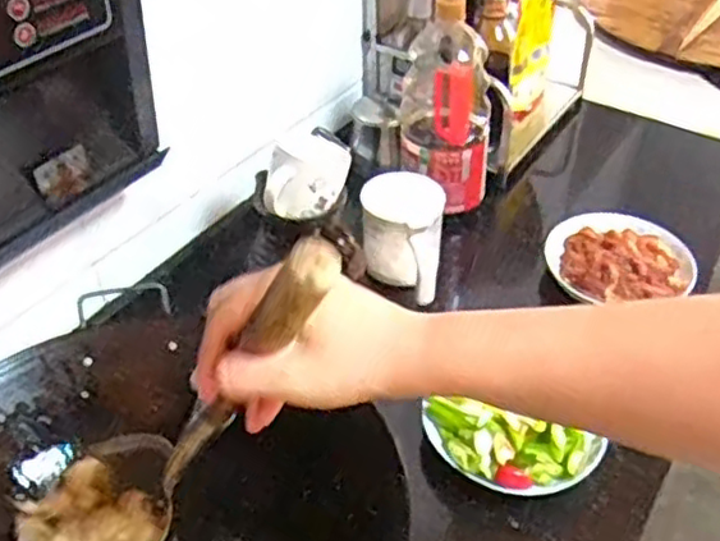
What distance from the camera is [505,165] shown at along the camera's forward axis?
1.128 metres

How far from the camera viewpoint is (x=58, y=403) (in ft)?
2.227

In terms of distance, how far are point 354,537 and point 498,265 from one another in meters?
0.529

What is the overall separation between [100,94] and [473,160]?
0.484m

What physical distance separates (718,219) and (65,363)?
41.60 inches

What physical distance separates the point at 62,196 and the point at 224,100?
1.158 m

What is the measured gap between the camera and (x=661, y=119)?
4.251ft

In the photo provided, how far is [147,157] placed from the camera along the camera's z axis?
757 mm

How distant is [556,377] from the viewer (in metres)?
0.394

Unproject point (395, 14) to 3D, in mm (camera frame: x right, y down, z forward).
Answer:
(49, -352, 1104)

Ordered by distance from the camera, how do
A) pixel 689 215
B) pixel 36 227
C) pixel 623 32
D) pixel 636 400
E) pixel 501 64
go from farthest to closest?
pixel 623 32 > pixel 689 215 > pixel 501 64 > pixel 36 227 > pixel 636 400

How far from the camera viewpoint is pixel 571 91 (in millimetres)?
1285

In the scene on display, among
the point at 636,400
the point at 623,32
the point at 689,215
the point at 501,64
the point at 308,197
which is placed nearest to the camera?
the point at 636,400

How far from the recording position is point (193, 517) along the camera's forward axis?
25.67 inches

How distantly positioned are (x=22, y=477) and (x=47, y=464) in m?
0.020

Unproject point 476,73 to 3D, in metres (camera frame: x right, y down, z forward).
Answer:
(0.140, -0.237, 0.962)

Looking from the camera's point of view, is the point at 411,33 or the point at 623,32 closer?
the point at 411,33

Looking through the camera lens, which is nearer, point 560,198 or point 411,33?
point 411,33

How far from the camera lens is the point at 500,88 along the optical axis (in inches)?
41.22

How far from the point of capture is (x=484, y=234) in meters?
1.101

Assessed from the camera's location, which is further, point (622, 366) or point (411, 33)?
point (411, 33)

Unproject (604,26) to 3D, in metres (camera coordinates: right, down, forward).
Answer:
(0.460, -0.461, 1.491)

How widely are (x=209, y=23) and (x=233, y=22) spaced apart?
0.171 ft
